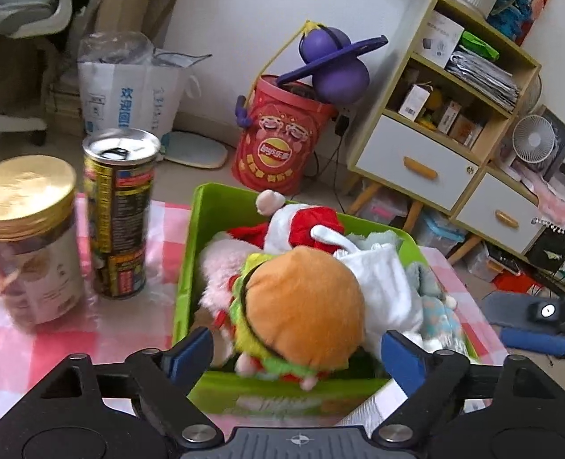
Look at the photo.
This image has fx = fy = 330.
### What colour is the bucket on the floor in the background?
Red

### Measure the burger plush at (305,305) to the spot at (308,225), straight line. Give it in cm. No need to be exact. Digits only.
10

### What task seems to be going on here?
The gripper seems to be picking up soft toys from a container or putting them into it.

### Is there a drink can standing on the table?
Yes, a tall can stands on the table at the left.

